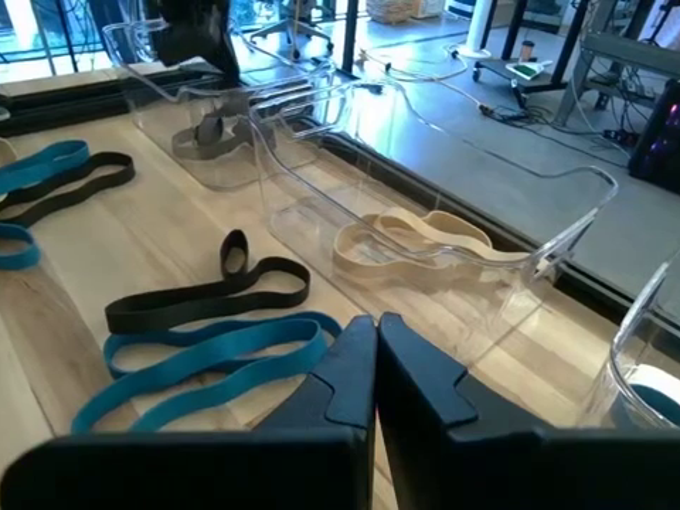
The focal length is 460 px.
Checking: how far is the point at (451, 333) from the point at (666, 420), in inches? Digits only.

5.6

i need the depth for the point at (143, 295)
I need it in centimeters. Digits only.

32.5

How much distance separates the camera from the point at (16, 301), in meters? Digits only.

0.329

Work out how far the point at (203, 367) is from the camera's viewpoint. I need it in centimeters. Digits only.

28.5

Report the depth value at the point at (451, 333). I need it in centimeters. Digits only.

34.2

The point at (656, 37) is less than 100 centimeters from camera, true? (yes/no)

No.

